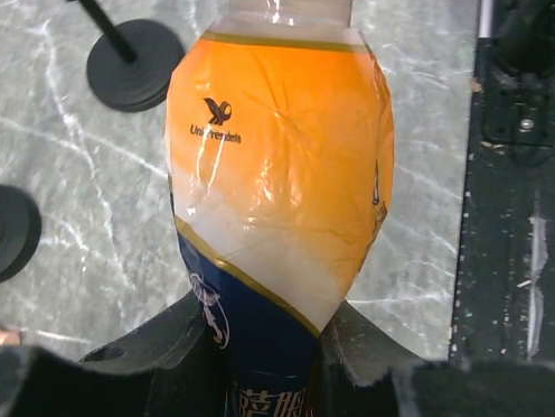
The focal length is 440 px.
Q1. What's the distance from my viewpoint to the spot at pixel (534, 116)?
[A] 41.2 cm
[B] 20.6 cm
A1. A

Q2. Is the spot at pixel (472, 288) nearer the camera than the spot at pixel (417, 105), or is it the reverse?
[A] the spot at pixel (472, 288)
[B] the spot at pixel (417, 105)
A2. A

Q3. I'm trying to tell which is farther from the camera, the spot at pixel (460, 179) or the spot at pixel (176, 164).
[A] the spot at pixel (460, 179)
[B] the spot at pixel (176, 164)
A3. A

Q4. How much is the distance from the spot at pixel (96, 21) to the spot at pixel (534, 116)?
[A] 43.2 cm
[B] 66.2 cm
[C] 101.6 cm
A4. A

Q5. More than 20 cm between the camera and the spot at pixel (96, 21)?
[A] Yes
[B] No
A5. A

